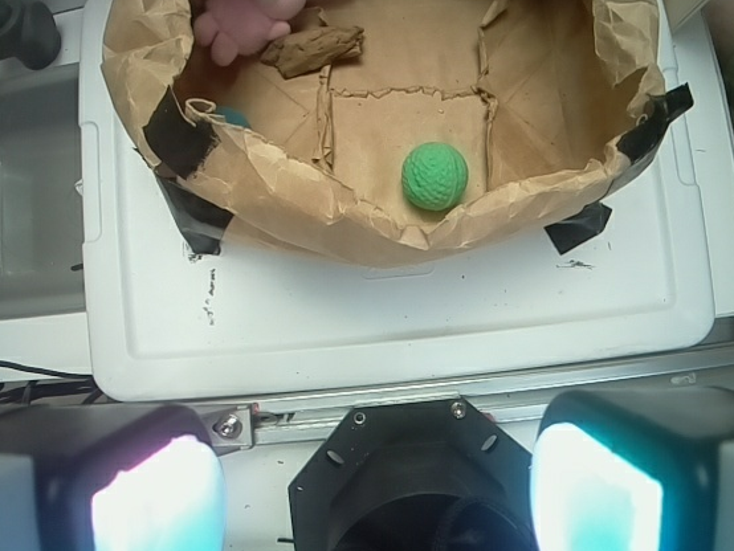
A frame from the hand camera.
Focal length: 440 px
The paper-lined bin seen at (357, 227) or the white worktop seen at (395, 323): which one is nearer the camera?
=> The paper-lined bin
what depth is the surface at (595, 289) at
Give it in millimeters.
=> 279 millimeters
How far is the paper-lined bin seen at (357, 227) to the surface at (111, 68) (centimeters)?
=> 13.8 centimeters
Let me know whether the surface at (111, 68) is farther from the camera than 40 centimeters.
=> No
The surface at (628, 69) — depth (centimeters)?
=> 19.4 centimeters
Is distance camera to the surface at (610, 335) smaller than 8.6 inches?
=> No
